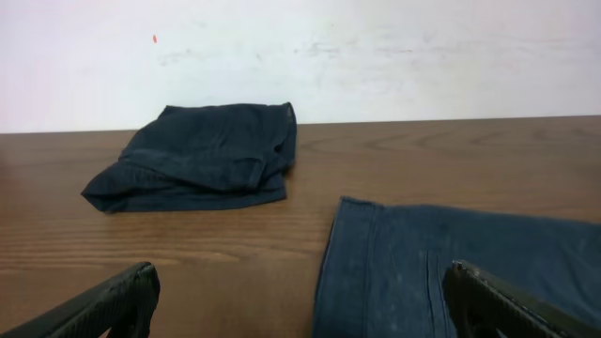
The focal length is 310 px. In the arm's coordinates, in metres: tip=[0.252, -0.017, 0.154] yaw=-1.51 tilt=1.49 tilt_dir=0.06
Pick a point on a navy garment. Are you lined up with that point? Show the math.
Navy garment: pixel (395, 245)
Where the gripper would land if lowered vertically: below the picture
Error right in the picture ≈ 0.101 m
Error up in the picture ≈ 0.171 m
Picture right, in the arm's axes = (cos(yaw), sin(yaw)) = (cos(-1.51), sin(-1.51)) = (0.061, -0.998)
Picture up, in the arm's axes = (-sin(yaw), cos(yaw)) = (0.998, 0.061)
Move = error right * picture right + error up * picture up = 0.101 * (0.061, -0.998) + 0.171 * (0.998, 0.061) = (0.177, -0.090) m
Goal = tip + move = (0.252, -0.017) + (0.177, -0.090) = (0.429, -0.107) m
Distance to move = sqrt(0.177^2 + (-0.090)^2) = 0.199 m
Lined up (within 0.02 m)? 0.199 >= 0.02, so no
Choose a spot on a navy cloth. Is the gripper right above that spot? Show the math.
Navy cloth: pixel (205, 161)
Where the gripper would land if lowered vertically: below the picture
Error right in the picture ≈ -0.121 m
Error up in the picture ≈ 0.268 m
Picture right, in the arm's axes = (cos(yaw), sin(yaw)) = (cos(-1.51), sin(-1.51)) = (0.061, -0.998)
Picture up, in the arm's axes = (-sin(yaw), cos(yaw)) = (0.998, 0.061)
Move = error right * picture right + error up * picture up = -0.121 * (0.061, -0.998) + 0.268 * (0.998, 0.061) = (0.260, 0.137) m
Goal = tip + move = (0.252, -0.017) + (0.260, 0.137) = (0.512, 0.120) m
Distance to move = sqrt(0.260^2 + 0.137^2) = 0.294 m
Lined up (within 0.02 m)? 0.294 >= 0.02, so no
